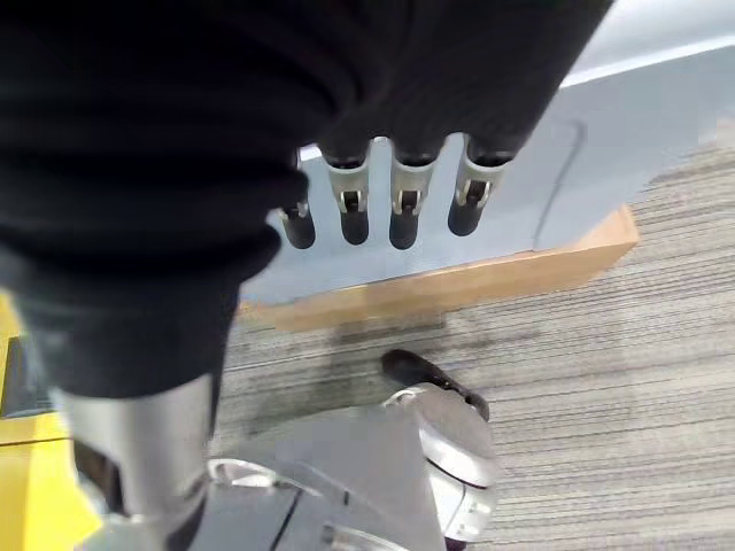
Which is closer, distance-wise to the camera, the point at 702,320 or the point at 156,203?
the point at 156,203

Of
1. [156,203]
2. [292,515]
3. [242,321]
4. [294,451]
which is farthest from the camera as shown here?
[242,321]

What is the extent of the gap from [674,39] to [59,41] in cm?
22.2

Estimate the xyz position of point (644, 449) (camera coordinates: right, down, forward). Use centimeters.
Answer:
(43.8, 23.2, 53.7)

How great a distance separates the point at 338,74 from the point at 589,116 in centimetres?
21.0

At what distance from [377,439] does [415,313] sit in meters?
0.470

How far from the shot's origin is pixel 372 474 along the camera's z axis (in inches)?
7.24

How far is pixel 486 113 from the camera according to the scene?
8.8cm

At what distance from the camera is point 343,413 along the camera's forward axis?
0.786 ft

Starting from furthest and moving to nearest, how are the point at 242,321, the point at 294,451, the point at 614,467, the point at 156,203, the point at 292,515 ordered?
the point at 242,321
the point at 614,467
the point at 294,451
the point at 292,515
the point at 156,203

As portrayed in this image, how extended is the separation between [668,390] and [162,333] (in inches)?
28.60

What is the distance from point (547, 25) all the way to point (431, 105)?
2.7 cm

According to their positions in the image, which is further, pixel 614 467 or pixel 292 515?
pixel 614 467

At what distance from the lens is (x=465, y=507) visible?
26.2cm

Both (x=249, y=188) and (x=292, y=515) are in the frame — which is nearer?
(x=249, y=188)

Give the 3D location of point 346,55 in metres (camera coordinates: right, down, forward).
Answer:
(-0.001, -0.039, 0.059)

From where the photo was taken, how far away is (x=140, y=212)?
0.168 ft

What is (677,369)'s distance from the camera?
21.87 inches

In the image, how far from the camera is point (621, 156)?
25.2cm

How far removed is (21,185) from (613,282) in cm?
74.6

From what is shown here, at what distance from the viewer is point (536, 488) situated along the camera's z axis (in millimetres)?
555

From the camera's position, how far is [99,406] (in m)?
0.061

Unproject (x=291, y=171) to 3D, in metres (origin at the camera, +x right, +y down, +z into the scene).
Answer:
(-0.012, -0.024, 0.070)
